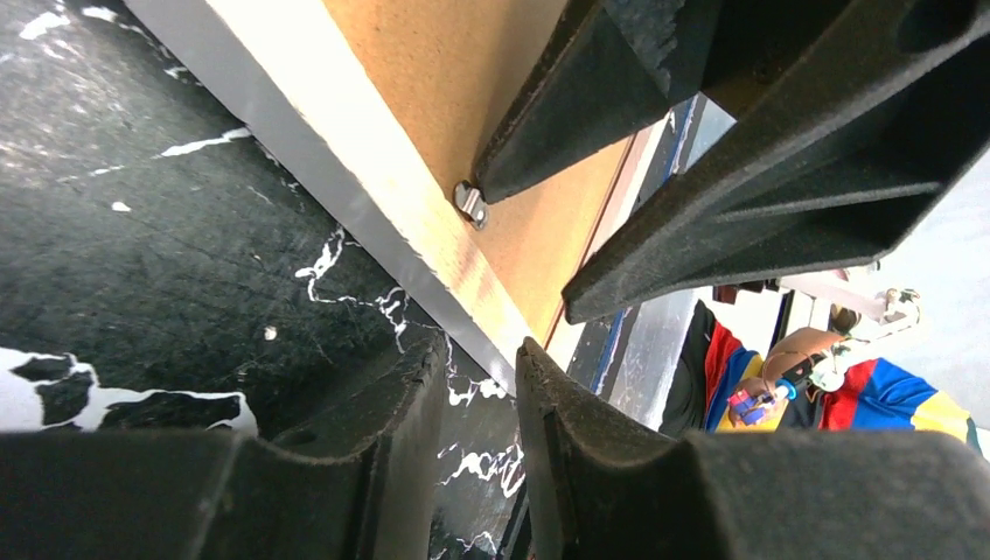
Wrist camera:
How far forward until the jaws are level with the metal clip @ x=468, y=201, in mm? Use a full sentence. The forward distance from the fingertips along the gripper's pointing direction to the metal clip @ x=468, y=201 is 24 mm.
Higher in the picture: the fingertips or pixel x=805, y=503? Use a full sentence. The fingertips are higher in the picture.
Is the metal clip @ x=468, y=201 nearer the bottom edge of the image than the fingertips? No.
